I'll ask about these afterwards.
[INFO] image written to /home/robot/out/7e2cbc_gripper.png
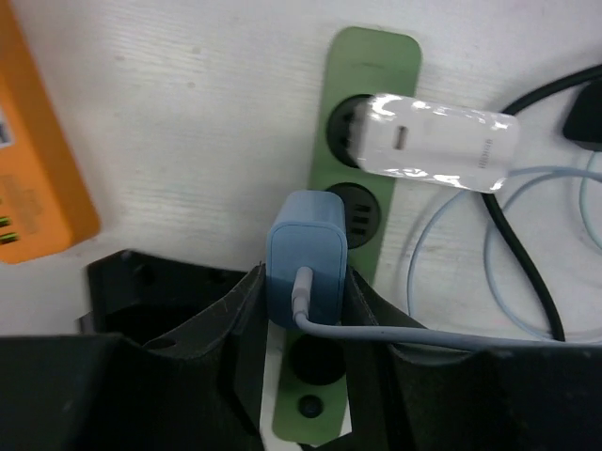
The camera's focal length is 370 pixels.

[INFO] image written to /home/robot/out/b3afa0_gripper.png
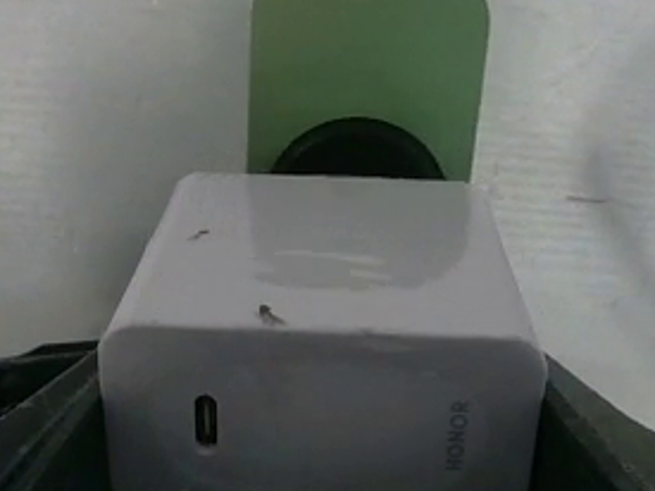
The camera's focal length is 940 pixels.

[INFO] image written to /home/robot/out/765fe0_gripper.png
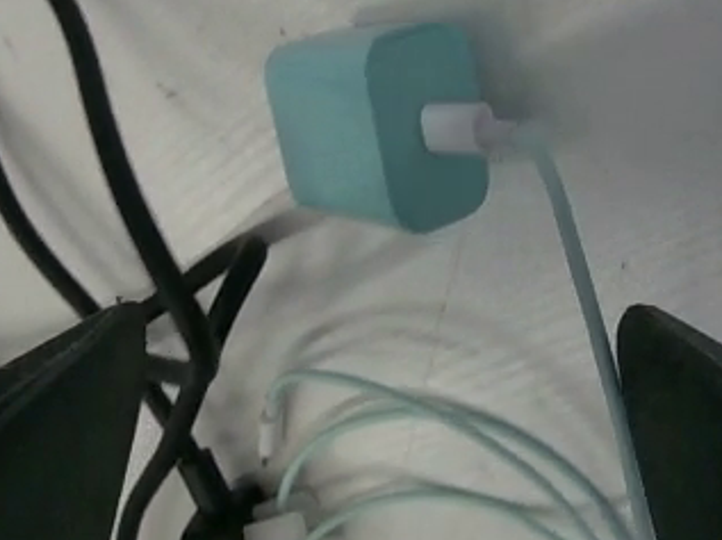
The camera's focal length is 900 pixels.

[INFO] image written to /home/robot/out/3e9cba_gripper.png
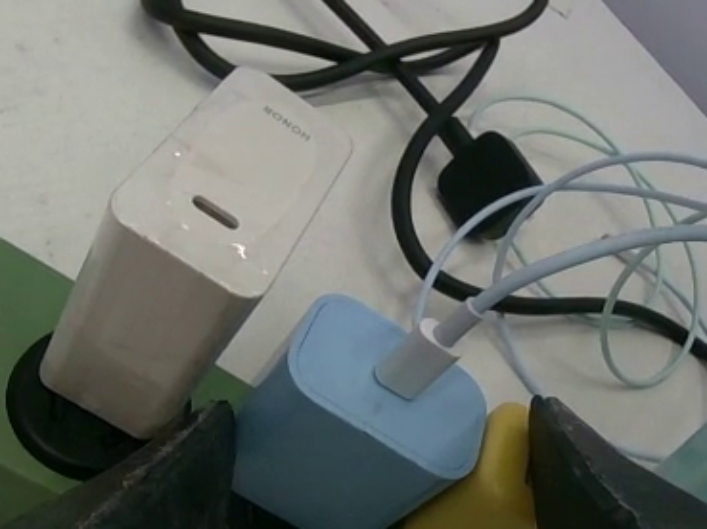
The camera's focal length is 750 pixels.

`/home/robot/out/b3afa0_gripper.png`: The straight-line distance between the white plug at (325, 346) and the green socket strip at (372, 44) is 3.3 inches.
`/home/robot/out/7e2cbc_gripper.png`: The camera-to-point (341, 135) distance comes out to 7.4 inches.
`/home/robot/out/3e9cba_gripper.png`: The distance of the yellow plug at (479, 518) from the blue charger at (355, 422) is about 1.3 inches.
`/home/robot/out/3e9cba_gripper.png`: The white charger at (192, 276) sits 4.8 inches from the camera.
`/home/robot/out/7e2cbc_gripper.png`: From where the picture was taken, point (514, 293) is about 9.5 inches away.
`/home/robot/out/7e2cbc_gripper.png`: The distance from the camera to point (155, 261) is 5.4 inches.
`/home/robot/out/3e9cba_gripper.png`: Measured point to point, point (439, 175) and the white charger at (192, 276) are 8.4 inches apart.
